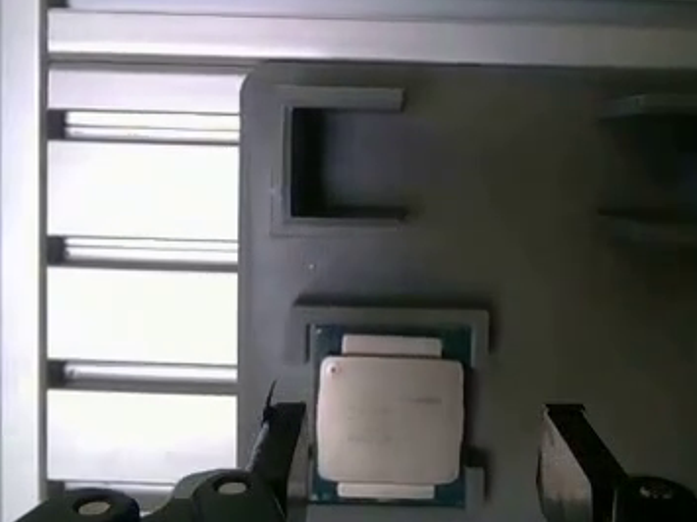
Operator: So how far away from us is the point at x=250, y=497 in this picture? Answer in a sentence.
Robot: Looking through the camera, the point at x=250, y=497 is about 11.2 cm away.
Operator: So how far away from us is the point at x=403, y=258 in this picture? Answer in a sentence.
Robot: Looking through the camera, the point at x=403, y=258 is about 23.6 cm away.
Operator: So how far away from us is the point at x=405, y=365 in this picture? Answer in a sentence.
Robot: Looking through the camera, the point at x=405, y=365 is about 22.6 cm away.
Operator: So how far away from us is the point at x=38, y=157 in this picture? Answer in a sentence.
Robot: Looking through the camera, the point at x=38, y=157 is about 24.1 cm away.
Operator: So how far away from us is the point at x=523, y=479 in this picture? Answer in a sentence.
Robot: Looking through the camera, the point at x=523, y=479 is about 24.6 cm away.
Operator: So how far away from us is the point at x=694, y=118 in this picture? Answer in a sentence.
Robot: Looking through the camera, the point at x=694, y=118 is about 21.0 cm away.
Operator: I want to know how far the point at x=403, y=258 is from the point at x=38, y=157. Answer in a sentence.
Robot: The estimated distance from the point at x=38, y=157 to the point at x=403, y=258 is 11.7 cm.
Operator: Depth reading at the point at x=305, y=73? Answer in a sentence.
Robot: The image puts the point at x=305, y=73 at a depth of 23.2 cm.
